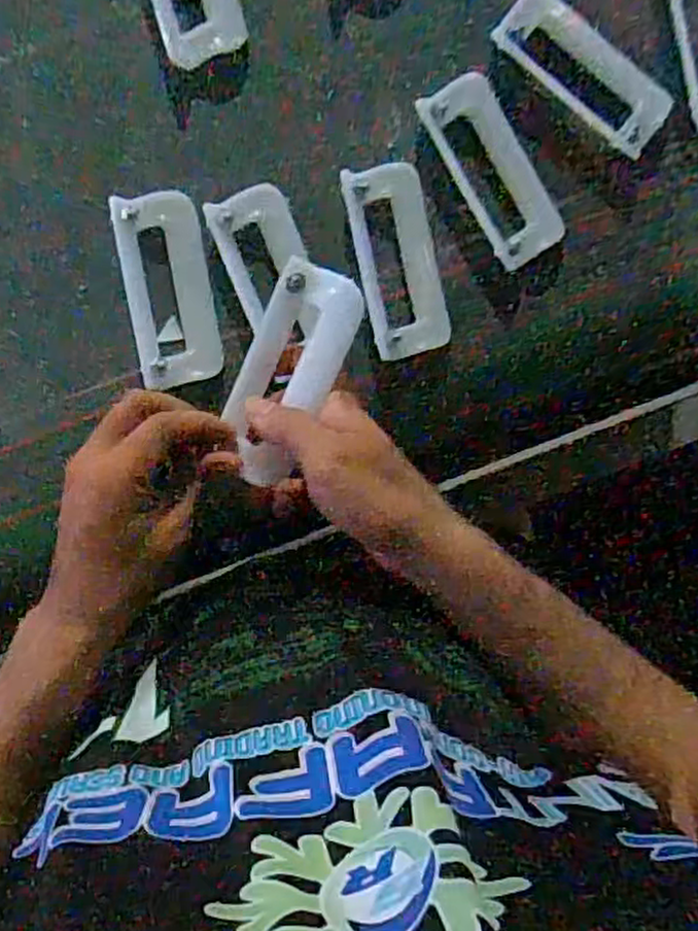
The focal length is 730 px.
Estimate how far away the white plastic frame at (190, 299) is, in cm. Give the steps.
Opposite edges: (149, 193), (187, 385)
True size ≈ 13.1 cm
Apparent size = √((187 − 149)² + (385 − 193)²) = 196 px
Distance = focal length × true size / apparent size = 730 × 13.1 / 196 = 48.8 cm
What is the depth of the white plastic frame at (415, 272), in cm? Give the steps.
Opposite edges: (375, 167), (416, 356)
True size ≈ 12.9 cm
Apparent size = √((416 − 375)² + (356 − 167)²) = 193 px
Distance = focal length × true size / apparent size = 730 × 12.9 / 193 = 48.8 cm
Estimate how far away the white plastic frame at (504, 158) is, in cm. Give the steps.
Opposite edges: (445, 85), (539, 255)
True size ≈ 12.7 cm
Apparent size = √((539 − 445)² + (255 − 85)²) = 194 px
Distance = focal length × true size / apparent size = 730 × 12.7 / 194 = 47.8 cm
